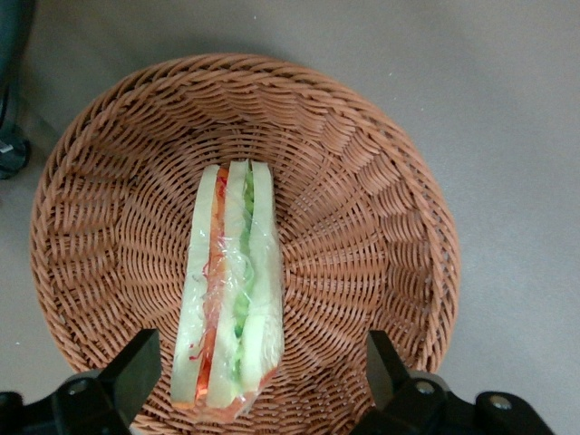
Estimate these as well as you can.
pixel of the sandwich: [231, 290]
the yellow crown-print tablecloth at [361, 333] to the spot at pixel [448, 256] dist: no yellow crown-print tablecloth in view
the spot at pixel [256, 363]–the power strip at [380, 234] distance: not in view
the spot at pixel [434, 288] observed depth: 21.6 cm
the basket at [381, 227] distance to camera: 25.7 cm
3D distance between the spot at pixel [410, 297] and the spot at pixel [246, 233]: 12.3 cm
